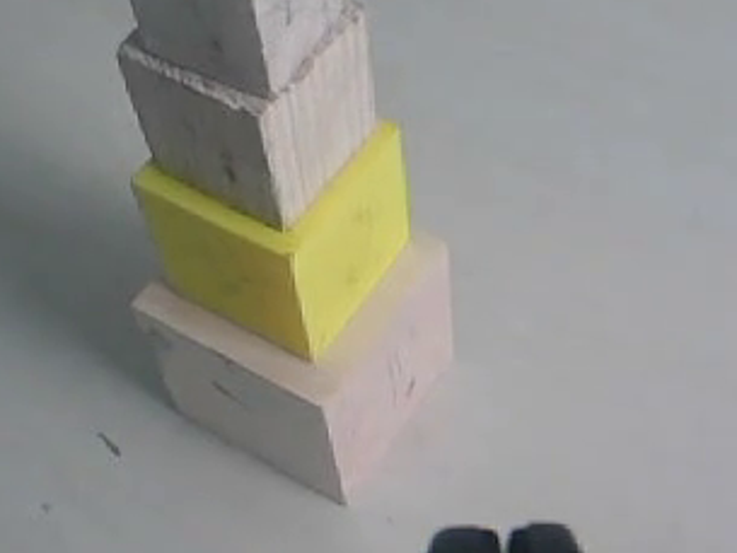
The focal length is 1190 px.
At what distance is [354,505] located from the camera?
45.6 centimetres

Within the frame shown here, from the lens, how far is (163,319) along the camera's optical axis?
1.370ft

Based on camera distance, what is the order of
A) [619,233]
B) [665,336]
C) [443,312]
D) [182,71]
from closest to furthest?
[182,71], [443,312], [665,336], [619,233]

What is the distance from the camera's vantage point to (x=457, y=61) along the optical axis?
58.9 centimetres

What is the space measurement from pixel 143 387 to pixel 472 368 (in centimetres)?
13.4

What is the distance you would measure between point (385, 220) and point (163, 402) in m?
0.147

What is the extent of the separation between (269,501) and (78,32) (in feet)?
0.945

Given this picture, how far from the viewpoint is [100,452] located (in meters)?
0.483

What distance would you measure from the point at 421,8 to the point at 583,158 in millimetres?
130

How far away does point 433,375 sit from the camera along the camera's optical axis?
1.567 feet

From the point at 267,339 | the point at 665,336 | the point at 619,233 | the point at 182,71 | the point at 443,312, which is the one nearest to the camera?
the point at 182,71

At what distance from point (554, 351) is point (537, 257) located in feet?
0.161

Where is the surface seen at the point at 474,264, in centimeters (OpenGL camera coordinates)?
(4.6, 0.5, -51.6)

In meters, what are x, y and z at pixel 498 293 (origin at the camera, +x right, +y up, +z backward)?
(0.056, -0.007, -0.506)

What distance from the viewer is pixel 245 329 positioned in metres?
0.409

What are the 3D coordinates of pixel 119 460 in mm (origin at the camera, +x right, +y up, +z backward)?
(-97, -72, -480)

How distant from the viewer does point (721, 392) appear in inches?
18.35

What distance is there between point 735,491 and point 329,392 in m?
0.164

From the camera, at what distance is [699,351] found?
0.478 metres

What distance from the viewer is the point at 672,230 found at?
51.5 centimetres

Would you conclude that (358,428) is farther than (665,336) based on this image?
No

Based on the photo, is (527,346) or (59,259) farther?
(59,259)
